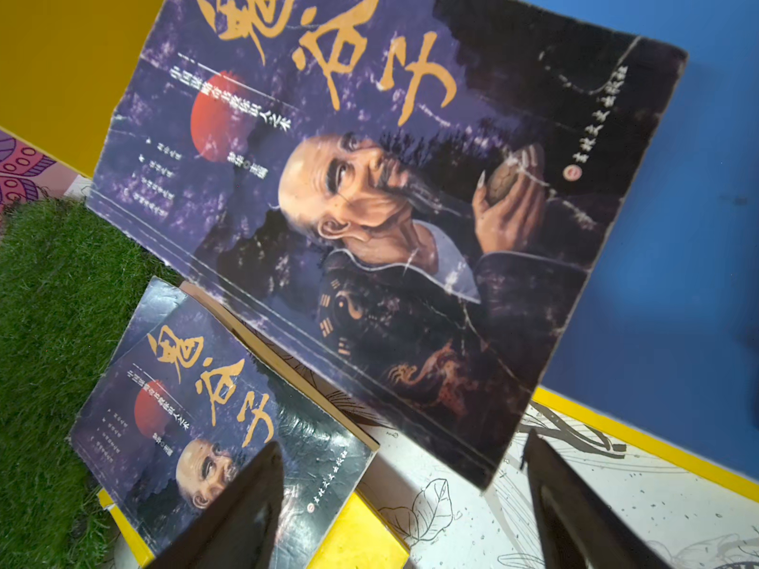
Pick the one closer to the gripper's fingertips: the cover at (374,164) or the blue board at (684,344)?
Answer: cover
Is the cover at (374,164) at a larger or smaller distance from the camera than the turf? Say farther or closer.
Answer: closer
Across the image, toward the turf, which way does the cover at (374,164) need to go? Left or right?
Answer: left
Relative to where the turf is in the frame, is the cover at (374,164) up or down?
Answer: up
